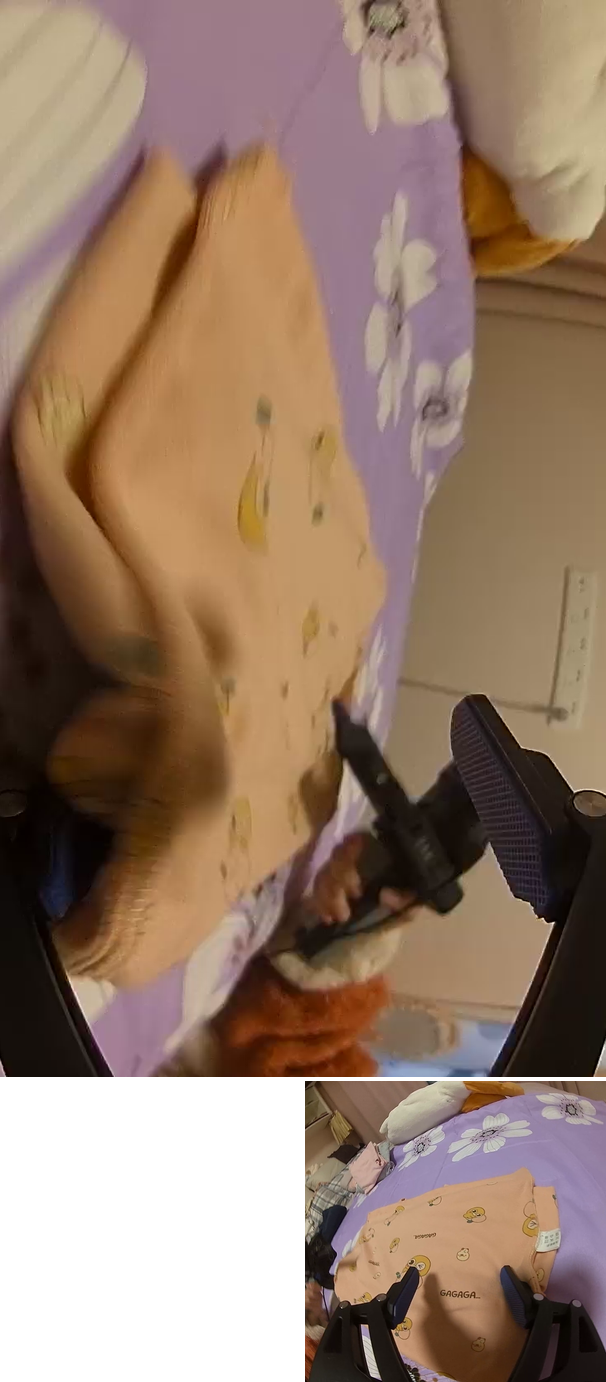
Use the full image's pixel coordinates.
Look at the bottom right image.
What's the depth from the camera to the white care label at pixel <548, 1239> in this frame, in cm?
~10.4 cm

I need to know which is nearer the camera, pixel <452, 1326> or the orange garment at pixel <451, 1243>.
pixel <452, 1326>

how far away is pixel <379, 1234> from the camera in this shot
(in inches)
~8.9 in

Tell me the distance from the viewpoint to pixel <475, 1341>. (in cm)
~8.1 cm

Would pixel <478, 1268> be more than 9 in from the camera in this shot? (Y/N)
N

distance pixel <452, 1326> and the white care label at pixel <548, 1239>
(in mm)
~108 mm

